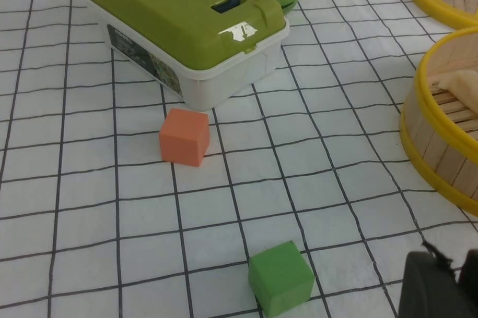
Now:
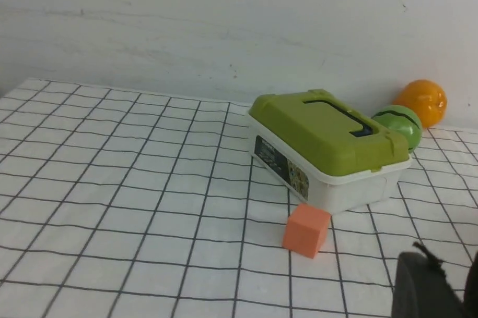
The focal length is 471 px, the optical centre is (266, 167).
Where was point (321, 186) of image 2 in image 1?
[191, 83]
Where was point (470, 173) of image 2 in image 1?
[359, 17]
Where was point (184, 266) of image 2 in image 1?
[53, 212]
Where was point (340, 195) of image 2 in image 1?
[216, 86]
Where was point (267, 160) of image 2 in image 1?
[128, 52]
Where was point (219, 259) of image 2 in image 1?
[92, 194]
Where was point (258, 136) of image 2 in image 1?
[109, 26]
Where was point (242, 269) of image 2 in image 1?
[121, 199]
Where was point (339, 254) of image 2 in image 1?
[226, 154]
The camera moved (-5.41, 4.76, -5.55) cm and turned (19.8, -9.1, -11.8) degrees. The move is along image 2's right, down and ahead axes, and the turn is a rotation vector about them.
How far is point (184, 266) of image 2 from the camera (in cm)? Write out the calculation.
Same point in image 1: (53, 212)
Lens distortion: small
With the camera's turn undone = (53, 212) rotated by (-19.8, 9.1, 11.8) degrees = (103, 340)
Disparity in x = 103 - 184 = -81 px
Pixels from centre = 103 - 266 = -163 px
Depth = (focal length * move right - pixels from centre * move ahead) / disparity = (471 * (-5.41) - (-163) * (-5.55)) / (-81) = (-2548.11 - 904.65) / (-81) = -3452.76 / (-81) = 42.6 cm
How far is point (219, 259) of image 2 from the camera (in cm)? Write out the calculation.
Same point in image 1: (92, 194)
Lens distortion: small
With the camera's turn undone = (92, 194) rotated by (-19.8, 9.1, 11.8) degrees = (145, 330)
Disparity in x = 145 - 219 = -74 px
Pixels from centre = 145 - 266 = -121 px
Depth = (focal length * move right - pixels from centre * move ahead) / disparity = (471 * (-5.41) - (-121) * (-5.55)) / (-74) = (-2548.11 - 671.55) / (-74) = -3219.66 / (-74) = 43.5 cm
